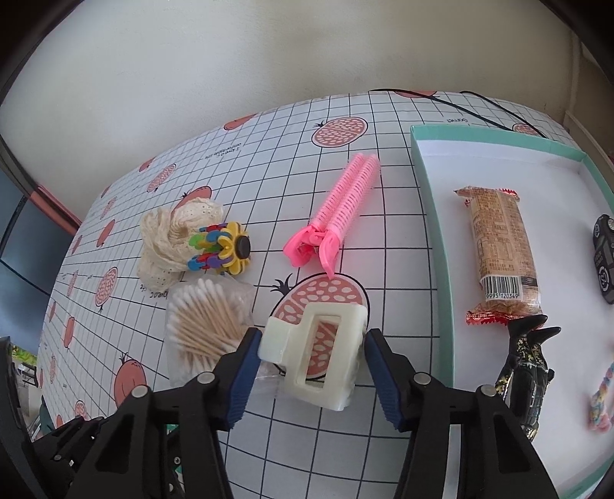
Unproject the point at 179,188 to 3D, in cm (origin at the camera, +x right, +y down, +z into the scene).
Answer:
(-19.2, -12.0, 29.0)

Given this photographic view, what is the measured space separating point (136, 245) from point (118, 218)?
0.18 meters

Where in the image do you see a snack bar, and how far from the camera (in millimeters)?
(502, 245), 99 millimeters

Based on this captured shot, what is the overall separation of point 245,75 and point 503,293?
498mm

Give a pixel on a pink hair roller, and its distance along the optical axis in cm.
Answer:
(341,215), 14.8 cm

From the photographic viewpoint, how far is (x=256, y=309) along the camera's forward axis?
0.16 metres

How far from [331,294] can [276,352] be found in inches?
2.08

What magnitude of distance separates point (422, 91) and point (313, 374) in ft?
1.25

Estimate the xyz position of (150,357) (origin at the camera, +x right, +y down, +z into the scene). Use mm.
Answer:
(-147, 79, 169)

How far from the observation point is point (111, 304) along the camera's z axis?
22.7 centimetres

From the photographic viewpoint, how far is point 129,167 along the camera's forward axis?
54.4 cm

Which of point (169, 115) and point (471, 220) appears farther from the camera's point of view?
point (169, 115)

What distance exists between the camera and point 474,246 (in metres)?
0.13

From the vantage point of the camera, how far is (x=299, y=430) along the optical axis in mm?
115

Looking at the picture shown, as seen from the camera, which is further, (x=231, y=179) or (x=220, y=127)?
(x=220, y=127)

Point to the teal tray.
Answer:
(434, 230)

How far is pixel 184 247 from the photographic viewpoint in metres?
0.17

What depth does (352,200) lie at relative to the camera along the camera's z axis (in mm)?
152

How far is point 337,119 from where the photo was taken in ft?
0.82

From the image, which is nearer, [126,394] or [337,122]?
[126,394]
